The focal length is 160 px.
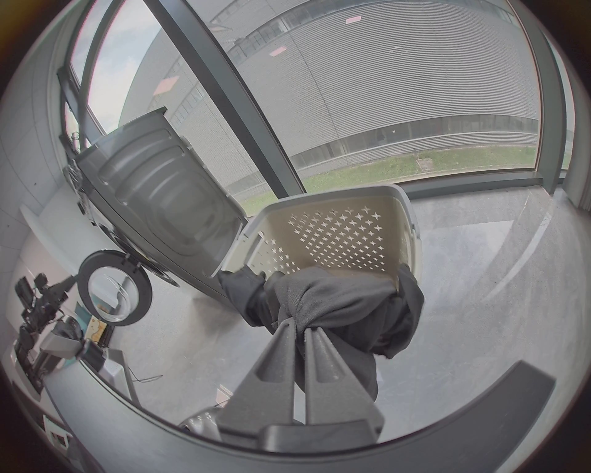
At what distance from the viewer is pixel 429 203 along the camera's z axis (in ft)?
1.930

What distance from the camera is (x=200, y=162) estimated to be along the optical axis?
0.536 meters

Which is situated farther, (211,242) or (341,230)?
(211,242)

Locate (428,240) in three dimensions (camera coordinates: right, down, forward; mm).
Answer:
(497, 20, 496)

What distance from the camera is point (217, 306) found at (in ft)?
2.544

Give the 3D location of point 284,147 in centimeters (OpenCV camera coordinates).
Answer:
(-5.8, -42.6, 71.2)

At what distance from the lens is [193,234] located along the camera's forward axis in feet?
1.640

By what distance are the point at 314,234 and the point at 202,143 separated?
83.5 cm

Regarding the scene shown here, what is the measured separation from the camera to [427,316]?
351 mm

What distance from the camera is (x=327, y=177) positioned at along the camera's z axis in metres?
0.779

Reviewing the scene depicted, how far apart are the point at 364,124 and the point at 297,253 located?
581 millimetres

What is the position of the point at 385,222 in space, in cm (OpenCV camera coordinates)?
(20.1, -3.0, 33.2)

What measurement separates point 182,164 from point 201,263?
14.27 inches

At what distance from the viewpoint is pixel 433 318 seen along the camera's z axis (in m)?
0.337

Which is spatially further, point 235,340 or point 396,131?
point 235,340

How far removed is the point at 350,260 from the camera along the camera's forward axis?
52.0 cm

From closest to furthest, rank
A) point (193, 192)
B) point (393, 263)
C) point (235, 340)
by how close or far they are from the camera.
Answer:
point (393, 263) → point (193, 192) → point (235, 340)

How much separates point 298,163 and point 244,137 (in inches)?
11.85

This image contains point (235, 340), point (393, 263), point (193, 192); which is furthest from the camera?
point (235, 340)

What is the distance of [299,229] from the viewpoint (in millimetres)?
489

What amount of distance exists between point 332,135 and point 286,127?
206mm

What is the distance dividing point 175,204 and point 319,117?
63.8 centimetres
